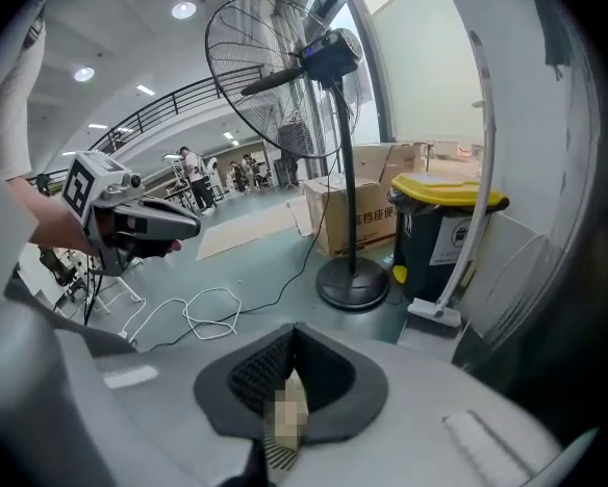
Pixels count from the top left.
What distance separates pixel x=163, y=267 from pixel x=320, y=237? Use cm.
168.4 centimetres.

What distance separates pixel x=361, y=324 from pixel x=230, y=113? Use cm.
529.3 centimetres.

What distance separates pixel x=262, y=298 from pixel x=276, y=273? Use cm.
22.0 centimetres.

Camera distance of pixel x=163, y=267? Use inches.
52.8 inches.

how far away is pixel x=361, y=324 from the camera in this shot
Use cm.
63.8 centimetres.

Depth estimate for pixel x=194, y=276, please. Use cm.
114.3 centimetres.

